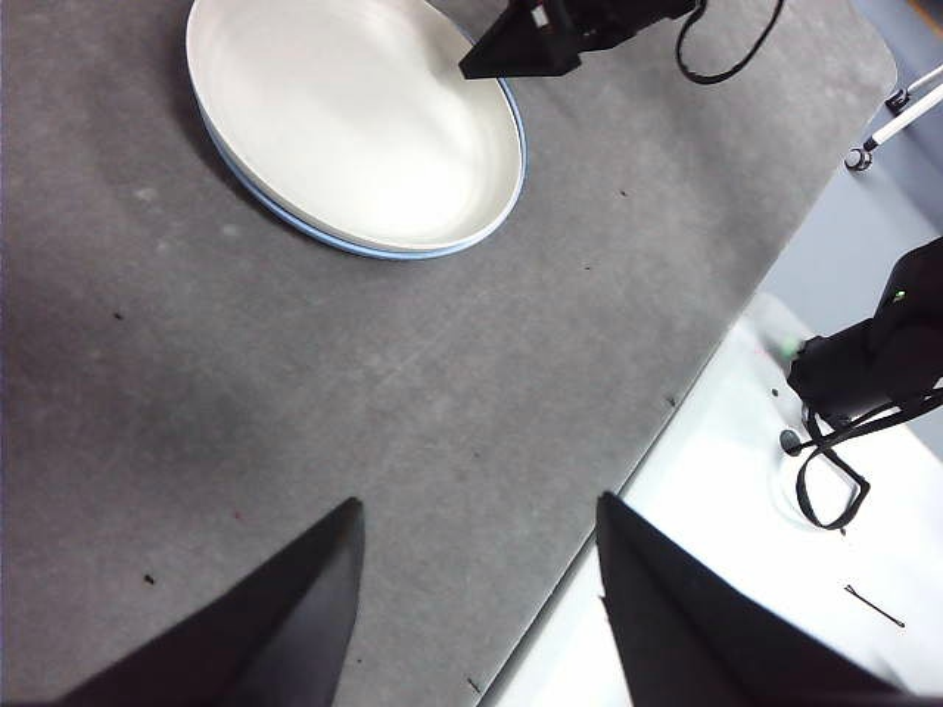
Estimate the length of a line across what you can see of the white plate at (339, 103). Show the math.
Physical size: about 19.2 cm
Edges: (209, 128), (520, 128)
Size in the image = 520 - 209 = 311 px
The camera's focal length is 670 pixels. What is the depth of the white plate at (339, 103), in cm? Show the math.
Depth = focal length * physical size / size in the image = 670 * 19.2 / 311 = 41.4 cm
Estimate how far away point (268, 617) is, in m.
0.081
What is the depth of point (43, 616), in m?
0.266
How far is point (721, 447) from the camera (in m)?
0.454
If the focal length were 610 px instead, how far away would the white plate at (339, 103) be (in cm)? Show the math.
Depth = focal length * physical size / size in the image = 610 * 19.2 / 311 = 37.7 cm
